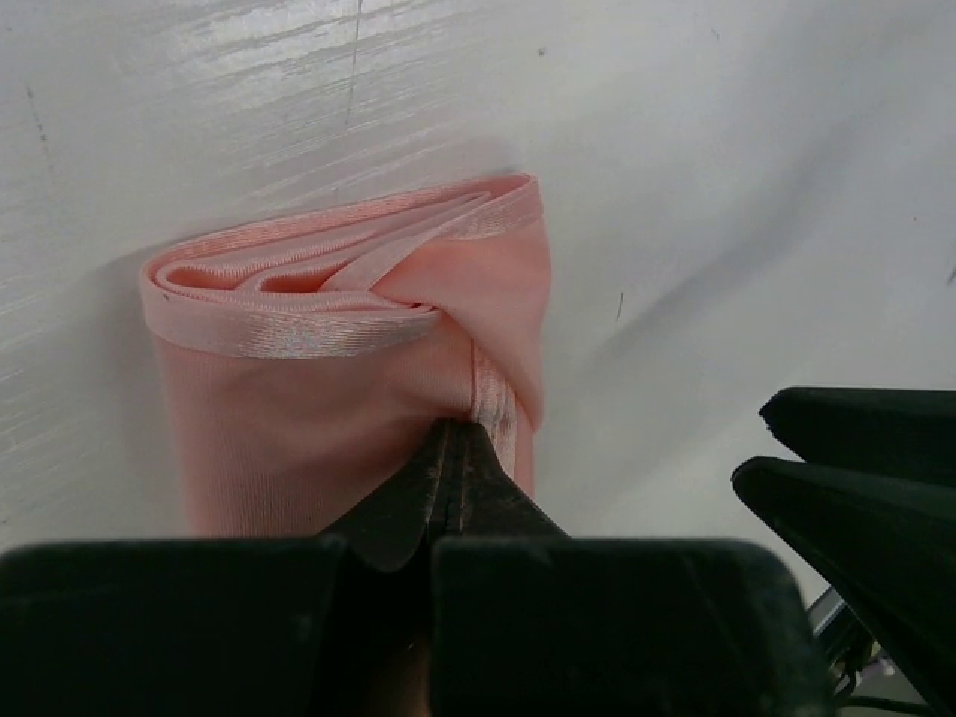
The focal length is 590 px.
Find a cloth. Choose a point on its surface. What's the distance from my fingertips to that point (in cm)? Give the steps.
Where the fingertips would meet: at (459, 430), depth ≈ 14.9 cm
Cloth: at (320, 335), depth ≈ 10.6 cm
Forward = object depth − fingertip depth = 10.6 − 14.9 = -4.3 cm
Right of the fingertips ≈ -2.3 cm
Down from the fingertips ≈ -2.2 cm
Distance = √(forward² + right² + down²) = √((-4.3)² + (-2.3)² + (-2.2)²) = 5.3 cm
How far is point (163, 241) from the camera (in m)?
0.11
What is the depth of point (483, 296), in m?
0.13
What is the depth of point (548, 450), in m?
0.18
